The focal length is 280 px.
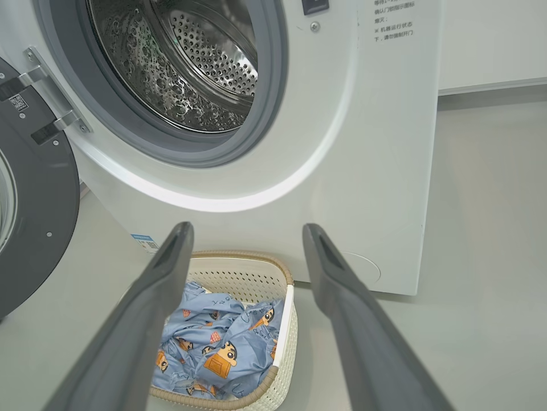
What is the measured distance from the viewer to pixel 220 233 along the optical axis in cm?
46.7

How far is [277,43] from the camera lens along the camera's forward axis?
256 millimetres

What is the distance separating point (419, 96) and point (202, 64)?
0.509 meters

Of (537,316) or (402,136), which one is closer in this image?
(402,136)

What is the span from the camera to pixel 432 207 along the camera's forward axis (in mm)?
612

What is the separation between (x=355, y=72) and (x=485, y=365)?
16.13 inches

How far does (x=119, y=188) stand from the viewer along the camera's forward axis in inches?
17.89

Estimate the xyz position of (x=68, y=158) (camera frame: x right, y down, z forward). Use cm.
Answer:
(-31.0, -7.1, 38.5)

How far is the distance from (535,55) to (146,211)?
923 mm

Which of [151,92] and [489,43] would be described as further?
[489,43]

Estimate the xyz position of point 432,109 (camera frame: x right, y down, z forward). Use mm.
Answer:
(134, -82, 257)

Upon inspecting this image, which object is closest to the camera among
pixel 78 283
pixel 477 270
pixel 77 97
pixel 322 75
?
pixel 322 75

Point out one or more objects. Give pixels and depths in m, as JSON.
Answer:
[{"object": "machine", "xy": [374, 152], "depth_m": 0.297}, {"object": "clothes", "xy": [220, 349], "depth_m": 0.375}, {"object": "basket", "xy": [237, 268], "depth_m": 0.472}]

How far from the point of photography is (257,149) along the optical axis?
1.151 ft

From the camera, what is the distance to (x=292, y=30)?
248 mm

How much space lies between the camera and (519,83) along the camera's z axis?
74.3 cm

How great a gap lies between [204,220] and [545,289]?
0.519 m

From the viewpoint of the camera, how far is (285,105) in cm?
30.0
